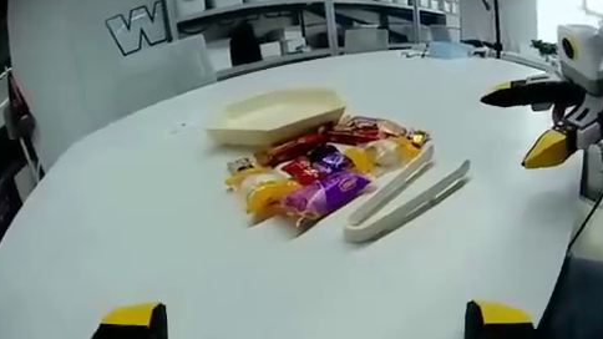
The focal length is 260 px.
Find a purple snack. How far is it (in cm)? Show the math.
Pixel: (310, 202)
Edges: (318, 180), (334, 210)
Size in the image = sqrt((334 - 318)^2 + (210 - 180)^2) = 34 px
True size: about 2.7 cm
Depth = focal length * true size / size in the image = 260 * 2.7 / 34 = 20.6 cm
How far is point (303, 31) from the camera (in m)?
2.587
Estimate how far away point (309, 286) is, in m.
0.151
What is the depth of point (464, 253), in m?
0.151
